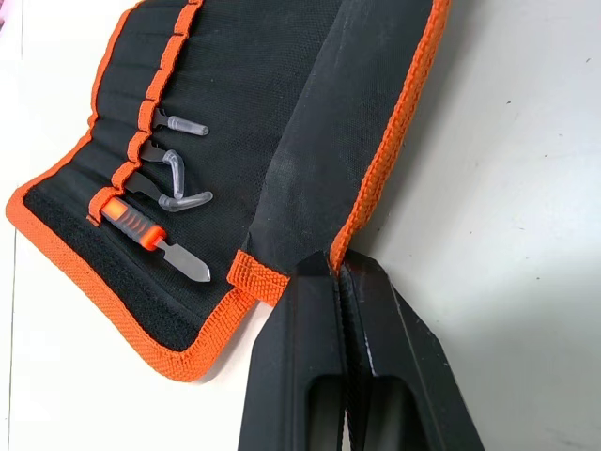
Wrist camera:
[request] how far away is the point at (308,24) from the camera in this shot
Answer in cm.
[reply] 12.6
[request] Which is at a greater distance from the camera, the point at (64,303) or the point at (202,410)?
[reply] point at (64,303)
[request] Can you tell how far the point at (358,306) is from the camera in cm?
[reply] 7.2
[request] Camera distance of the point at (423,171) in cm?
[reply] 8.8
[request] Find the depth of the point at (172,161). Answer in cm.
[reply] 14.5
